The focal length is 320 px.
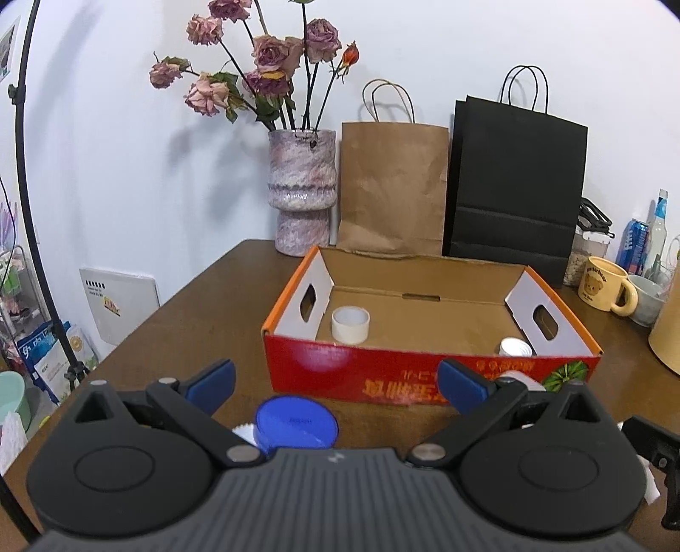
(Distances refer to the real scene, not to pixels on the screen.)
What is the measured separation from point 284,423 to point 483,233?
463mm

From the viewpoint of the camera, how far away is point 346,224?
2.035 feet

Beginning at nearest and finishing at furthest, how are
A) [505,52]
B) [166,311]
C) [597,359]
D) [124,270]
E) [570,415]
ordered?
[570,415] < [597,359] < [166,311] < [505,52] < [124,270]

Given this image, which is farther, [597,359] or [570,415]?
[597,359]

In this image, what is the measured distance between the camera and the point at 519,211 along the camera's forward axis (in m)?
0.489

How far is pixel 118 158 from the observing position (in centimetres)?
69.4

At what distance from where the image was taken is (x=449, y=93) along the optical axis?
20.41 inches

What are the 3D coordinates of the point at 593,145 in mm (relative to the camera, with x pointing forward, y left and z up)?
(484, -573, 309)

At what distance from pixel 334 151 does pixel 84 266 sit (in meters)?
1.002

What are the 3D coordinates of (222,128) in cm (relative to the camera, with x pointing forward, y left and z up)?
(62.7, 26.1, 35.2)

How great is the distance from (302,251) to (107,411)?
53.6 cm

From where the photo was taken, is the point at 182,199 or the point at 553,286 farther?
the point at 182,199

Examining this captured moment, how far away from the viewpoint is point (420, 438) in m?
0.241

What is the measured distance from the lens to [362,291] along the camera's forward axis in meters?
0.474

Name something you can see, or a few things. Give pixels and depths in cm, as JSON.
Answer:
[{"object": "yellow mug", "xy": [606, 287], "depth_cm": 42.5}]

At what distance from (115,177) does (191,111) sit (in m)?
0.337

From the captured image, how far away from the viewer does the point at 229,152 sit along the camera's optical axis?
2.129 feet

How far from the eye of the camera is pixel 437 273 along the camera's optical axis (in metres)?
0.448
